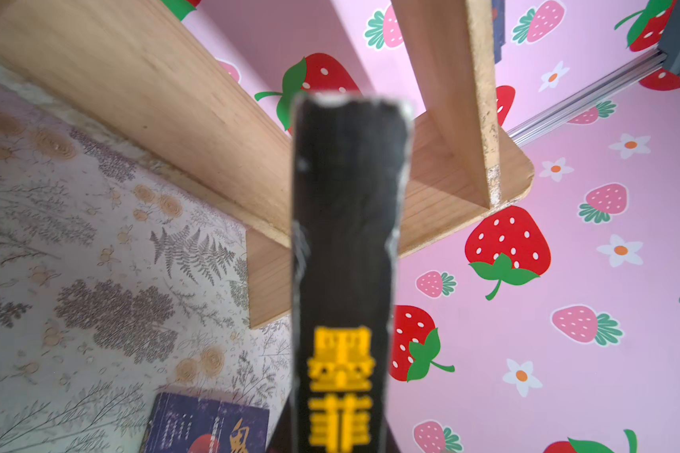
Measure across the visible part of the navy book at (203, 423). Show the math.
True size ≈ 14.8 cm
Opposite edges: (148, 423), (268, 423)
Apparent size = 268 − 148 = 120 px
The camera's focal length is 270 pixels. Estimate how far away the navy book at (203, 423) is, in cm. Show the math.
Depth = focal length × true size / apparent size = 270 × 14.8 / 120 = 33.3 cm
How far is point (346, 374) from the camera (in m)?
0.054
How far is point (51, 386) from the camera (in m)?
0.239
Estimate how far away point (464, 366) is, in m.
0.588
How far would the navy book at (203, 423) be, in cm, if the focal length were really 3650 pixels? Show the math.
Depth = focal length × true size / apparent size = 3650 × 14.8 / 120 = 450.2 cm
